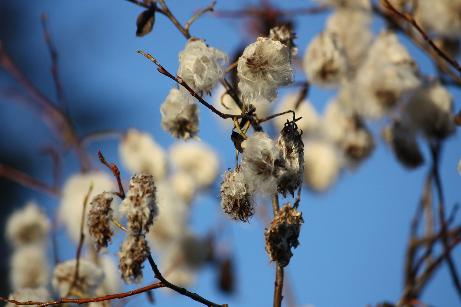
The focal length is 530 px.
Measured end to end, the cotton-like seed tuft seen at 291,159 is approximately 0.029 metres.
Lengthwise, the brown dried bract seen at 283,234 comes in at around 0.026 metres.
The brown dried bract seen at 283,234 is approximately 0.013 metres in width.
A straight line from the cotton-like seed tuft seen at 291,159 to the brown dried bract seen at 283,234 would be 0.034 metres long.
